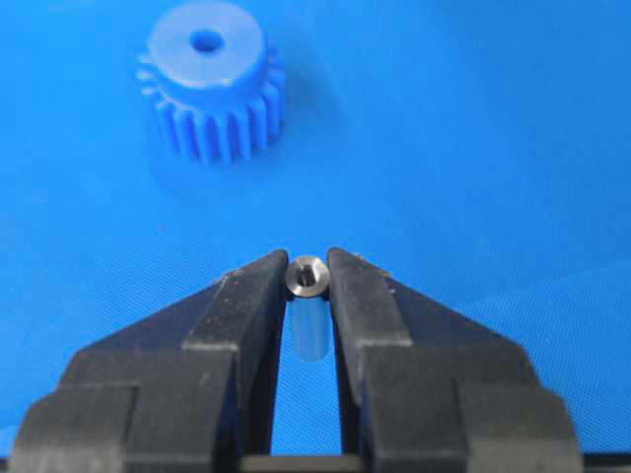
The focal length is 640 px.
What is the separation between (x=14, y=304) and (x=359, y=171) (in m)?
0.150

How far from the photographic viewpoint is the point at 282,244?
26.2cm

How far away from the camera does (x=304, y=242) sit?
0.864ft

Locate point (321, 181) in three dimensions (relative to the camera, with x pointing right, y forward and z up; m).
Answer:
(0.005, 0.279, 0.028)

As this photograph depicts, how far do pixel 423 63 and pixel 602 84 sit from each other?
0.087 m

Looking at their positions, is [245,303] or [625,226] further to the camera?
[625,226]

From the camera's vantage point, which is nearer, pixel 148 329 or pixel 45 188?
pixel 148 329

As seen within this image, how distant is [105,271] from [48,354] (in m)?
0.037

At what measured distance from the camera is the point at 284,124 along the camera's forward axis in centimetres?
29.2

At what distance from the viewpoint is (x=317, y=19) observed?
32.3 cm

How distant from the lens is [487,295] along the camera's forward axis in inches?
10.02

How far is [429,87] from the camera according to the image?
0.306 meters

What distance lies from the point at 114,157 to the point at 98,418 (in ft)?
0.729

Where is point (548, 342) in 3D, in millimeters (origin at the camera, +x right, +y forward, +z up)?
(91, 245, -37)

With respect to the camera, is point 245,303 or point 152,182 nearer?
point 245,303

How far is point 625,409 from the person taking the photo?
0.232m

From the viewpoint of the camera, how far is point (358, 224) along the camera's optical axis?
0.881 feet

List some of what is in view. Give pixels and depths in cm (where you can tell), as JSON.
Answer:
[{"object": "shaft", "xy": [308, 278]}, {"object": "gear", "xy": [209, 81], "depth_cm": 23.5}]
